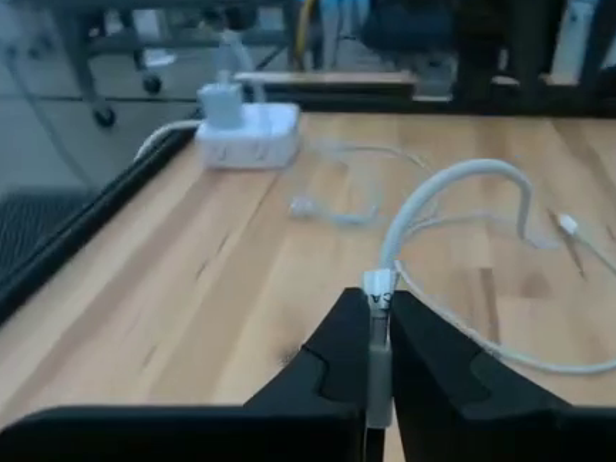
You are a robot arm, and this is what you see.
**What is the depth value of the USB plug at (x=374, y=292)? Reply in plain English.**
Maybe 0.103 m.

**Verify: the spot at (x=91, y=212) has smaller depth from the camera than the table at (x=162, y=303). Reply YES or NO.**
NO.

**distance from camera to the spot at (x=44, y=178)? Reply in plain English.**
Somewhere near 2.227 m.

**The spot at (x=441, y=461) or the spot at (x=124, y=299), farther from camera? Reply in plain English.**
It's the spot at (x=124, y=299).

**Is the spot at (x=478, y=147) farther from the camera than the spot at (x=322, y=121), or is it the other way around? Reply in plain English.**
I think the spot at (x=322, y=121).

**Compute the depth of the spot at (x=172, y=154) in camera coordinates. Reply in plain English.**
It's 0.563 m away.

